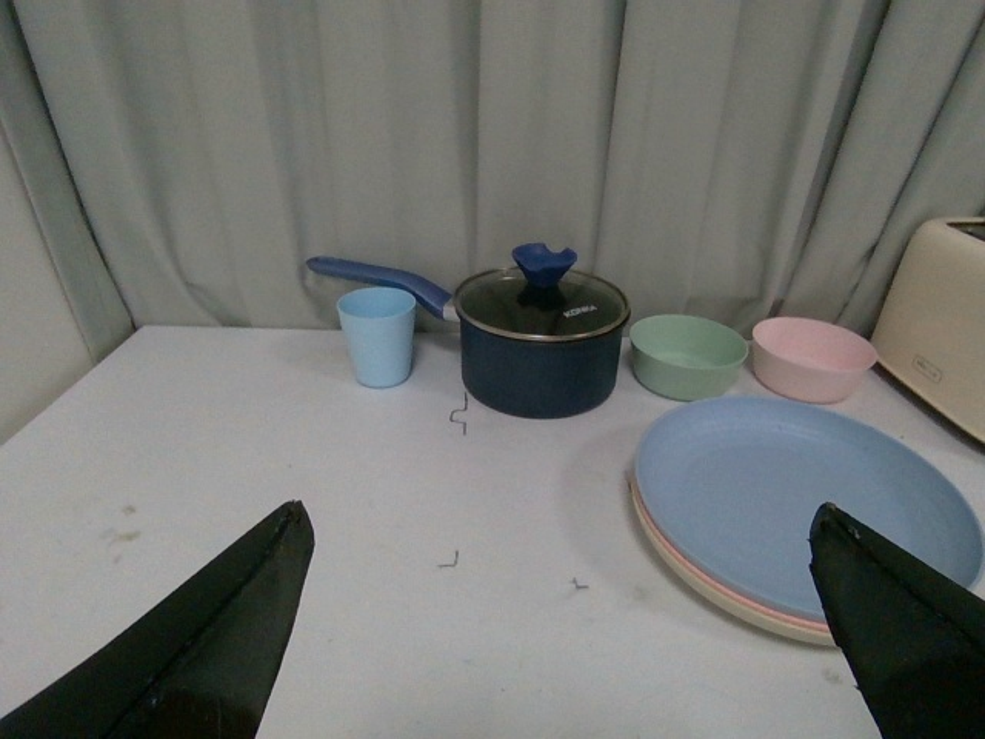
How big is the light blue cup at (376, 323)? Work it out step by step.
Physical size ≈ 10.3 cm
Opposite edges: (376, 287), (376, 387)
Size in pixels = 387 - 287 = 100 px
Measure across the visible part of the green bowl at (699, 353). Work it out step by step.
Physical size ≈ 11.1 cm
Opposite edges: (633, 357), (745, 357)
Size in pixels = 745 - 633 = 112 px
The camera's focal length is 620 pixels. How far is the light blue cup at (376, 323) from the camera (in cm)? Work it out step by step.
Depth = focal length × physical size / size in pixels = 620 × 10.3 / 100 = 63.9 cm
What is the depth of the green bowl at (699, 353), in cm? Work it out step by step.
Depth = focal length × physical size / size in pixels = 620 × 11.1 / 112 = 61.4 cm
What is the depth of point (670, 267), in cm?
66.5
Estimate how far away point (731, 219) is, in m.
0.645
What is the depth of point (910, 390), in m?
0.634
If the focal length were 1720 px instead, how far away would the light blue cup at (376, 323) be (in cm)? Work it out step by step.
Depth = focal length × physical size / size in pixels = 1720 × 10.3 / 100 = 177.2 cm
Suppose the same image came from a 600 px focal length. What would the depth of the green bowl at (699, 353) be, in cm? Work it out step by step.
Depth = focal length × physical size / size in pixels = 600 × 11.1 / 112 = 59.5 cm
